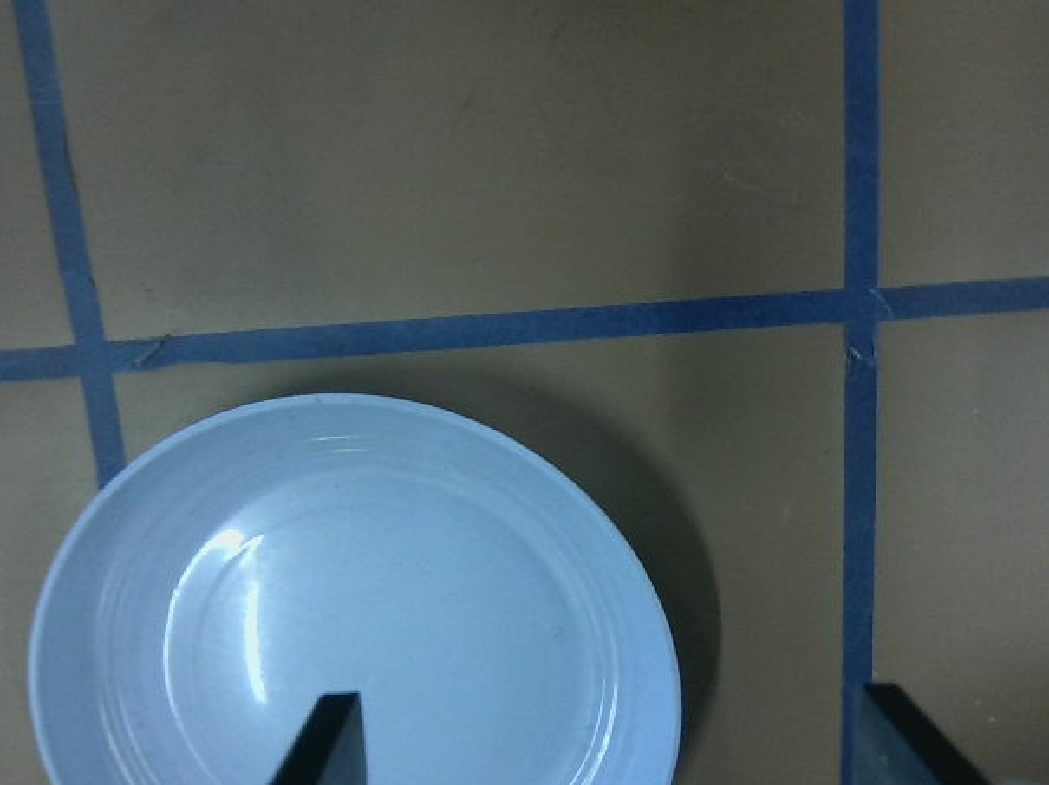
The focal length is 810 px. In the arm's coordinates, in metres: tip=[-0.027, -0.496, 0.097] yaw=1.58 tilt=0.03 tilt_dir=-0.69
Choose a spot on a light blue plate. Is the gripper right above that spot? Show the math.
Light blue plate: at (304, 546)
Spot straight below the gripper: (590, 566)
Gap right in the picture ≈ -0.090 m
Gap up in the picture ≈ 0.006 m
Picture right, in the arm's axes = (cos(yaw), sin(yaw)) = (cos(1.58), sin(1.58)) = (-0.009, 1.000)
Picture up, in the arm's axes = (-sin(yaw), cos(yaw)) = (-1.000, -0.009)
Move = gap right × picture right + gap up × picture up = -0.090 × (-0.009, 1.000) + 0.006 × (-1.000, -0.009) = (-0.005, -0.090) m
Target = tip + move = (-0.027, -0.496) + (-0.005, -0.090) = (-0.032, -0.586) m
Distance to move = √((-0.005)² + (-0.090)²) = 0.090 m
Lined up (within 0.02 m)? 0.090 ≥ 0.02, so no
